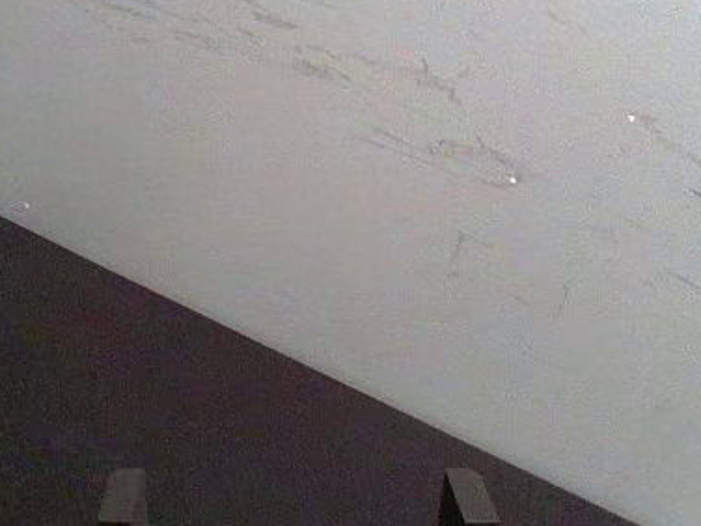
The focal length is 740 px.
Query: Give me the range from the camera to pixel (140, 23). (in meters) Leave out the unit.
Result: 0.394
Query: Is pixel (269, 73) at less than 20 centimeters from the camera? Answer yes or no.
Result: no
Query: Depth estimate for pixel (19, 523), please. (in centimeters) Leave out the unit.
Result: 28.3
